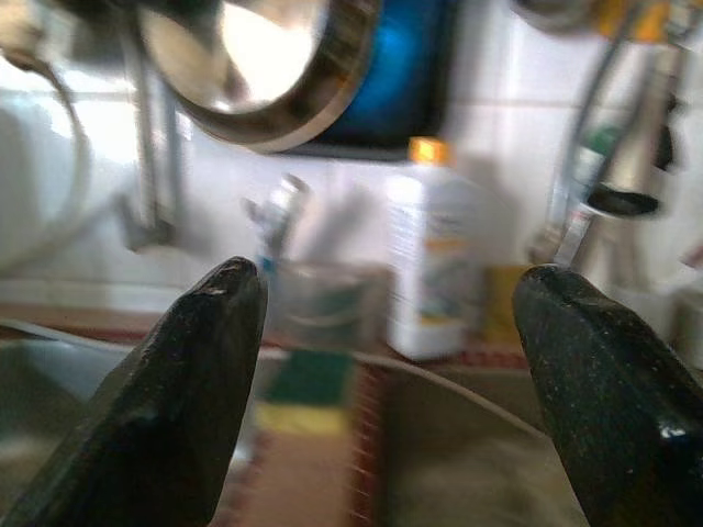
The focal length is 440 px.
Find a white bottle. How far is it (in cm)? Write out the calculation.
Pixel: (433, 200)
Edge pixels: (432, 138), (432, 357)
Span in the image = 357 - 138 = 219 px
True span ≈ 22.8 cm
Distance from the camera = focal length * true span / span in the image = 440 * 22.8 / 219 = 45.8 cm
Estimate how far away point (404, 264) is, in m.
0.464
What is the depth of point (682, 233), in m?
0.507
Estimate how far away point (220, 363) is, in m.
0.071
